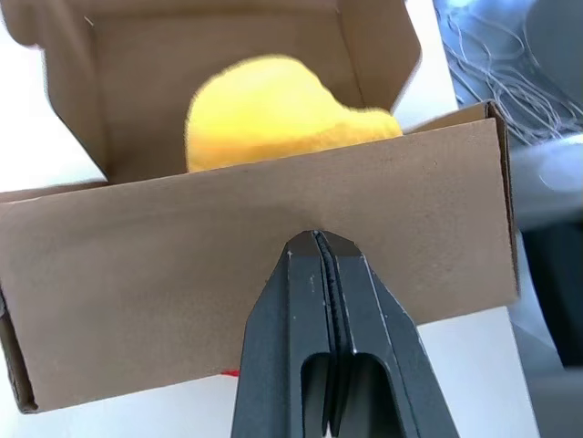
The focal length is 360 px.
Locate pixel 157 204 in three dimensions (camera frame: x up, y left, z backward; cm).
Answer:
(0.4, 3.6, -9.8)

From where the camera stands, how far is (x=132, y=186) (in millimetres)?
97

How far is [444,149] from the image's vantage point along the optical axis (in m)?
0.107

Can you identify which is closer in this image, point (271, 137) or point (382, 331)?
point (382, 331)

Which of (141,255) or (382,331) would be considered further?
(141,255)

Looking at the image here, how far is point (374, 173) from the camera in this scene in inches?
4.16

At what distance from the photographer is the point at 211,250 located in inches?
3.92

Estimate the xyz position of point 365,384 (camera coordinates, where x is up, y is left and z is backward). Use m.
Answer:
(-0.028, -0.013, -0.060)

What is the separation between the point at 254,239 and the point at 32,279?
6.0cm

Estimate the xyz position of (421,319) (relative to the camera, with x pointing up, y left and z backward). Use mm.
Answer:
(-32, -42, -114)

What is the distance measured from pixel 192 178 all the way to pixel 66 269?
0.041 m

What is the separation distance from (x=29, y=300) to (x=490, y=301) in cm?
13.7

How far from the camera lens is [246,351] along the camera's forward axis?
61 millimetres

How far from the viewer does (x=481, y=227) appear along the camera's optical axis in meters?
0.110

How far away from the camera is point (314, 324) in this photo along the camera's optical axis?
6.2cm

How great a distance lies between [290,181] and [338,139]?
0.063 feet

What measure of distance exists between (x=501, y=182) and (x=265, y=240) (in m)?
0.074

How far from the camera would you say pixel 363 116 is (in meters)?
0.112

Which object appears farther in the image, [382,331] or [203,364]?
[203,364]

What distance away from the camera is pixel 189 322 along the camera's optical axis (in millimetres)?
101

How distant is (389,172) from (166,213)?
65 mm
